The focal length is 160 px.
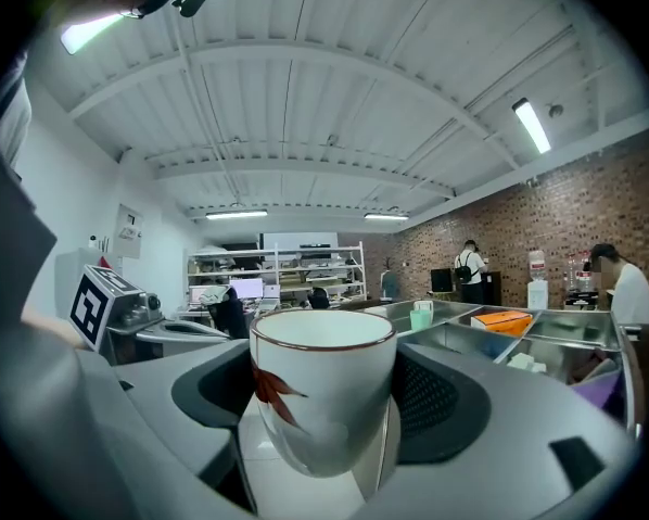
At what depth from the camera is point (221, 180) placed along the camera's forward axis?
7.600 ft

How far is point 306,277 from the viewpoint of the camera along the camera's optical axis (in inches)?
136.58

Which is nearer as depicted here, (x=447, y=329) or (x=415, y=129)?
(x=447, y=329)

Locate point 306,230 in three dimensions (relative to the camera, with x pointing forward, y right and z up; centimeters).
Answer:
(413.0, -45.8, 75.0)

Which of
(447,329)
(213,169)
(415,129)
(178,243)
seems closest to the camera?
(447,329)

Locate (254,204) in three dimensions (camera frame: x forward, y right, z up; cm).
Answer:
(334.5, -153.2, 121.8)

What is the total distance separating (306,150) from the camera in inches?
76.65

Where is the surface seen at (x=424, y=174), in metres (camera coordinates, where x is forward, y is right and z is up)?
(2.490, 1.803, 1.553)

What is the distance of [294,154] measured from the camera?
2.011 meters

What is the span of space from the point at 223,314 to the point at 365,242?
5513mm

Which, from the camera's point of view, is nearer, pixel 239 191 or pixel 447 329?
pixel 447 329

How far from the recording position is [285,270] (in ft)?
10.890

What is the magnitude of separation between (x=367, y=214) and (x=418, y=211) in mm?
1788

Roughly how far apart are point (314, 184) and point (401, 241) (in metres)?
3.323

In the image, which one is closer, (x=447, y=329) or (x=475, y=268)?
(x=447, y=329)

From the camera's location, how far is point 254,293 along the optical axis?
9.149ft

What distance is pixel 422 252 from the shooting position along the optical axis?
3.944m

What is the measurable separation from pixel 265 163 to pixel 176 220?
7.372ft

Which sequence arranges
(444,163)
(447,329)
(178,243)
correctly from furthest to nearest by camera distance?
(178,243), (444,163), (447,329)

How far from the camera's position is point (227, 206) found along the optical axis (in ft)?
10.577

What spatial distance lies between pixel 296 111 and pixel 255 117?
438 mm

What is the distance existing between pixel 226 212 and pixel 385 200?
3.388 m

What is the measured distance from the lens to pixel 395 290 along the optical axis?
4.918 metres
